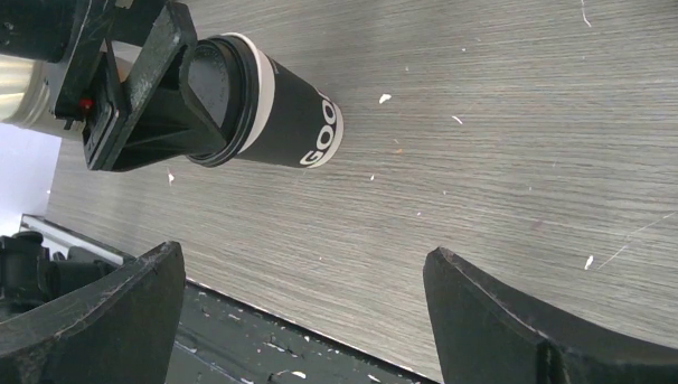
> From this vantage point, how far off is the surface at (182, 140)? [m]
~0.28 metres
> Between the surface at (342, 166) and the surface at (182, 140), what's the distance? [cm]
~15 centimetres
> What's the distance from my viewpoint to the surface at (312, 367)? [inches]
~15 inches
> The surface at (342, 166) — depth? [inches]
~16 inches
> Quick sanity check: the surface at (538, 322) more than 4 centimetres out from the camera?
Yes
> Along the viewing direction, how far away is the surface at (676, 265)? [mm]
~255 millimetres
